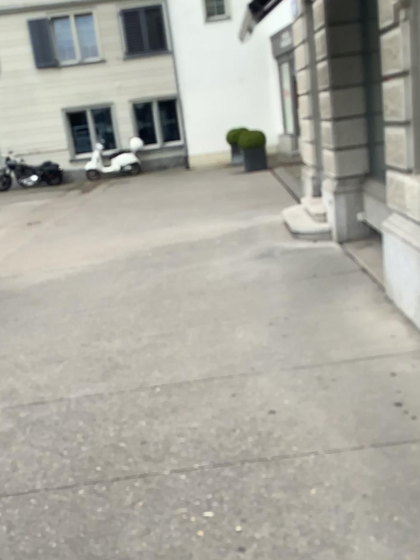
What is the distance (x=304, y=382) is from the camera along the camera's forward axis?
418 cm

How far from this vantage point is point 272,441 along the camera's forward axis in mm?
3487

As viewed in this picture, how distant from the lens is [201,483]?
317cm

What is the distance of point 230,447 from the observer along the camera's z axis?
3484 mm

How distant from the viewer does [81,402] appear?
4388 millimetres

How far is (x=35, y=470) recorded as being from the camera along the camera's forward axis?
354 cm

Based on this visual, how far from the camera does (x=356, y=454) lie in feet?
10.6

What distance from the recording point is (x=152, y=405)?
417cm

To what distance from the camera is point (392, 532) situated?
102 inches
